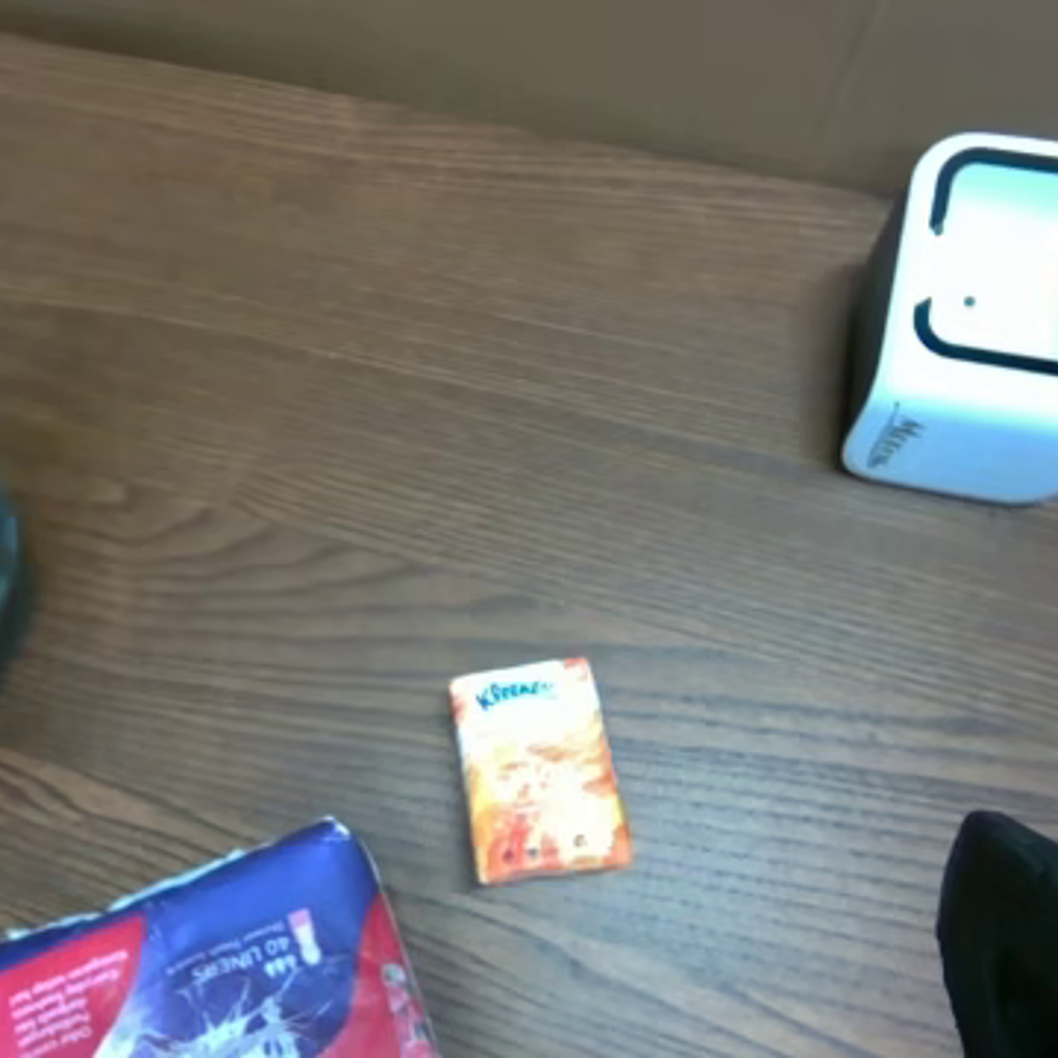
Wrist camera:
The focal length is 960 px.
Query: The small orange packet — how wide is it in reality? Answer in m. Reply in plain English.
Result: Around 0.051 m, I'd say.
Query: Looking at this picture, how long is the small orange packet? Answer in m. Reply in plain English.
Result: I'd put the small orange packet at 0.072 m.
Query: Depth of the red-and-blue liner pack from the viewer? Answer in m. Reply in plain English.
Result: Somewhere near 0.292 m.
